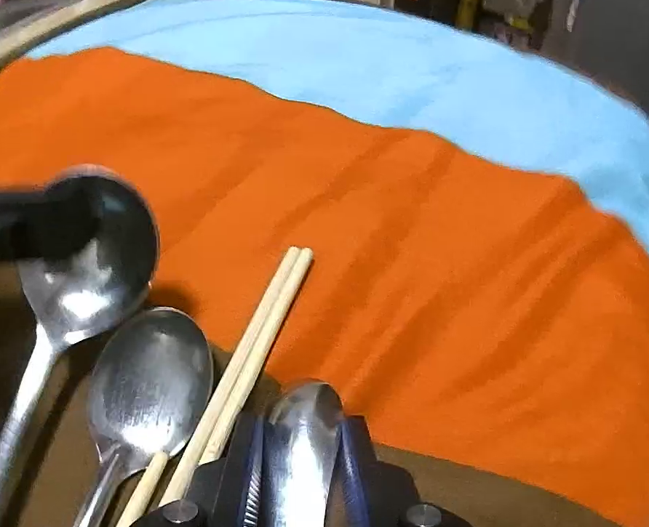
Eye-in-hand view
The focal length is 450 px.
Tell me how far into the scene the spot at [152, 456] sits, measured from the camera.
approximately 10.7 cm
What's the z-distance of the spot at [140, 415] from the camera?
approximately 11.2 cm
Camera distance of the spot at [606, 355]?
approximately 14.8 cm
how far away is the spot at [9, 49] from the camera in this shot
approximately 36.9 cm
Would the spot at [604, 416] be farther from the viewpoint than the spot at [247, 477]?
yes
Find out if the spot at [615, 455] is farther than 30 cm from the camera
no
